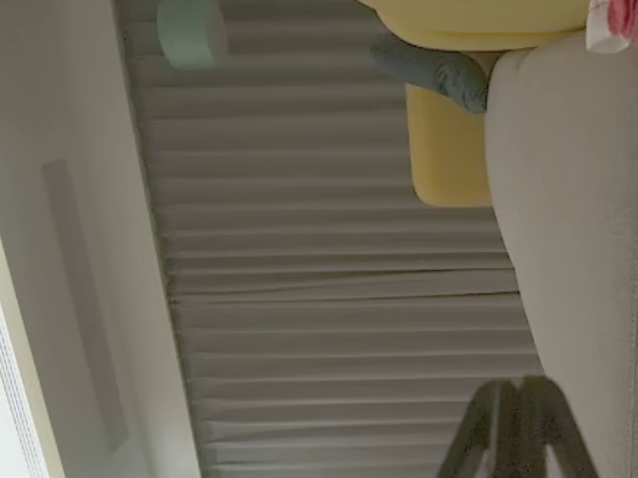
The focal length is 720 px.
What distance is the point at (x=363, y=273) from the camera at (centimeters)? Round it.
Roughly 411 centimeters.
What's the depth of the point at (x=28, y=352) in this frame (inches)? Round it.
Roughly 137 inches from the viewpoint.
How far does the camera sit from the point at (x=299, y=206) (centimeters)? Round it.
Roughly 410 centimeters.
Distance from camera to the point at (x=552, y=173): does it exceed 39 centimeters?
yes
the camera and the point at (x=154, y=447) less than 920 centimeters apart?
yes
